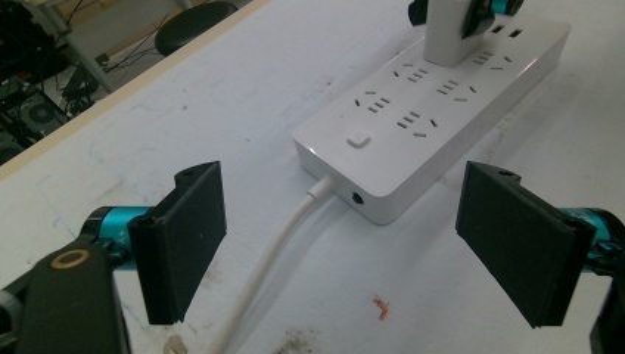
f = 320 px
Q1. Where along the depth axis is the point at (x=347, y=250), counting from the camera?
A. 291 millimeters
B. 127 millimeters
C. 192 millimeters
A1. C. 192 millimeters

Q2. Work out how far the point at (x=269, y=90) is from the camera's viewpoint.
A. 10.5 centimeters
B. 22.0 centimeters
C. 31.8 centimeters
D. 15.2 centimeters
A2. C. 31.8 centimeters

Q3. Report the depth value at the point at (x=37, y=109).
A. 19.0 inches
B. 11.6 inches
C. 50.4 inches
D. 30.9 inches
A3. C. 50.4 inches

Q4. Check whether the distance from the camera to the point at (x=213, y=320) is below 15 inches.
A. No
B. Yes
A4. B. Yes

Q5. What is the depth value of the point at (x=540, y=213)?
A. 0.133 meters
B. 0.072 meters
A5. B. 0.072 meters

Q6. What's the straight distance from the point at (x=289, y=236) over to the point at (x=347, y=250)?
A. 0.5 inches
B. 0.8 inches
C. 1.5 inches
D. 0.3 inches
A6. C. 1.5 inches

